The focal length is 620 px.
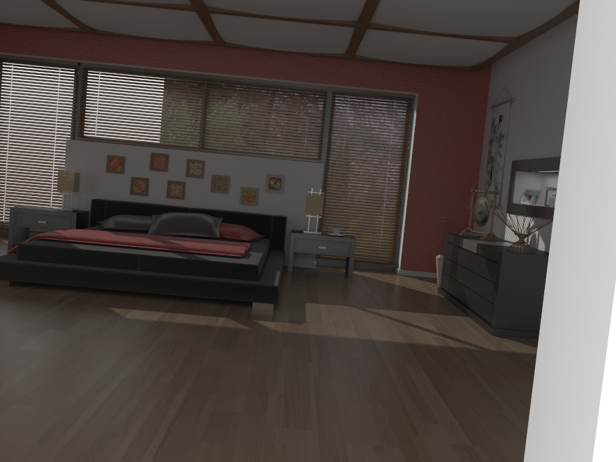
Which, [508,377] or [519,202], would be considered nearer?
[508,377]

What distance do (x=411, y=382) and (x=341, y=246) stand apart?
3.48m

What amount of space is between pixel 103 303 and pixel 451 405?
2579 millimetres

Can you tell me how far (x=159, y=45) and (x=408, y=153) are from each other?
10.2 ft

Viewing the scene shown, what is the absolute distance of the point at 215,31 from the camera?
6.06m

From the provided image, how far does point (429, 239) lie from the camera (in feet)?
23.6

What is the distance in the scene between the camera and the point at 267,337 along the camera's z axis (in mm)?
3857

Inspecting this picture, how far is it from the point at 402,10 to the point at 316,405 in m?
3.20

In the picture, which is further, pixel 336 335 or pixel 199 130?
pixel 199 130

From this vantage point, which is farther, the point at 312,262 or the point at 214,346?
the point at 312,262

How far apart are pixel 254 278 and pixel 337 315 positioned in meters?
0.70

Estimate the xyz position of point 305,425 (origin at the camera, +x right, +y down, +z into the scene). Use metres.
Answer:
(-0.01, 0.79, 2.53)

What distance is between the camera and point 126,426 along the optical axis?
7.76ft

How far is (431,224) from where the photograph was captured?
7173 mm

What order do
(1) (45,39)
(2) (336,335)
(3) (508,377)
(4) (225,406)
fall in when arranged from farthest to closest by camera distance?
(1) (45,39) → (2) (336,335) → (3) (508,377) → (4) (225,406)

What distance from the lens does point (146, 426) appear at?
2.38 meters

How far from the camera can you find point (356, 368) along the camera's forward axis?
3.39 m

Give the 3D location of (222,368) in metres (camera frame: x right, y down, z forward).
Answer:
(-0.44, 0.70, 3.17)

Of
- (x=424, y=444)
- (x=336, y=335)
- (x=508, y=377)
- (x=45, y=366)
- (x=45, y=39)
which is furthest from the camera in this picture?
(x=45, y=39)

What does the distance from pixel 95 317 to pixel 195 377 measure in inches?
49.4

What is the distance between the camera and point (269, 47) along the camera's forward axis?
6.54 meters

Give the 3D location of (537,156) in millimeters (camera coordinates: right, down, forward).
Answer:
(2020, -655, 5449)

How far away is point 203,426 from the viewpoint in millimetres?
2432
